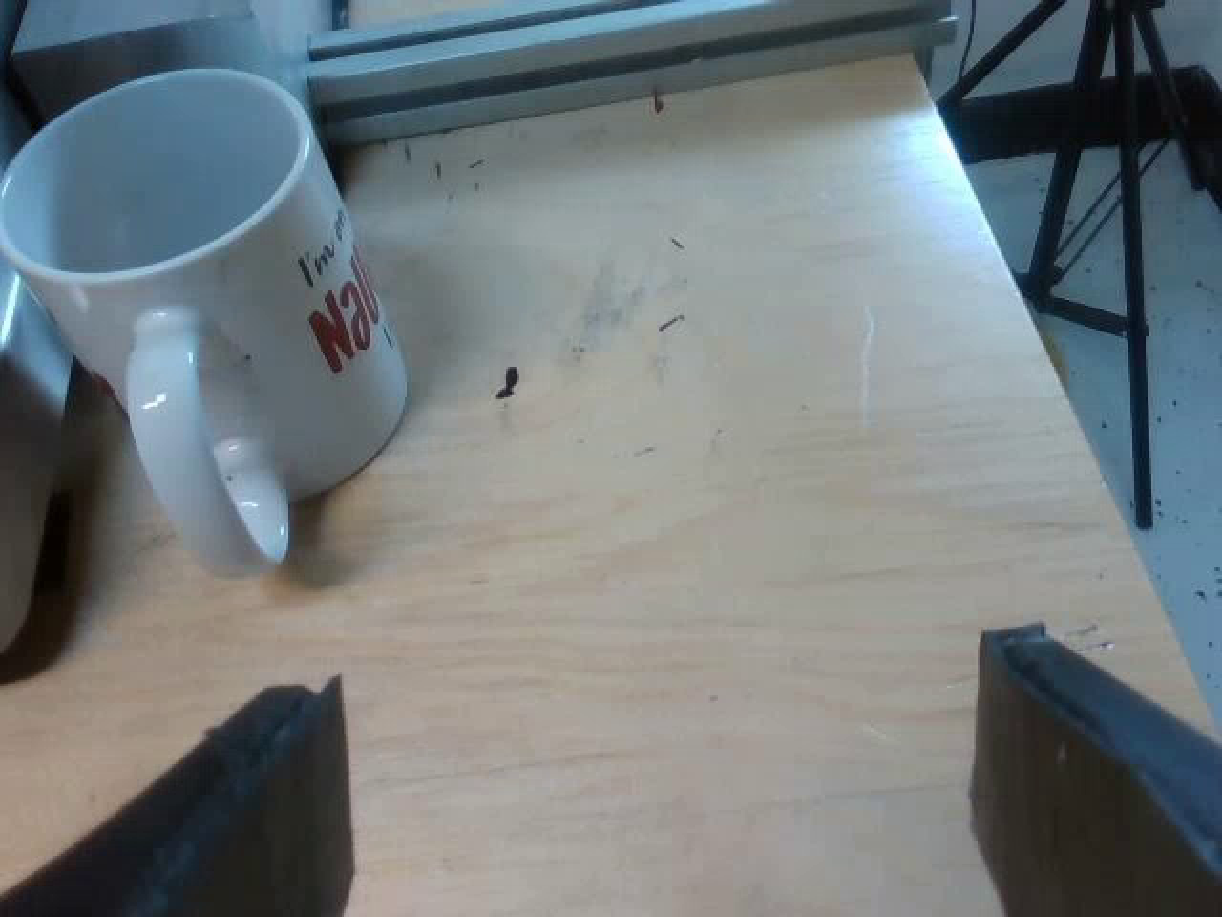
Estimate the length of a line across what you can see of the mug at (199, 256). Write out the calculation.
Actual size ≈ 12.2 cm
Endpoints: (97, 96), (343, 481)
Size in pixels = sqrt((343 - 97)^2 + (481 - 96)^2) = 457 px
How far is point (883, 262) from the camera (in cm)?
38.1
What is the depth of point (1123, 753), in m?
0.085
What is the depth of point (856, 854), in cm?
26.7
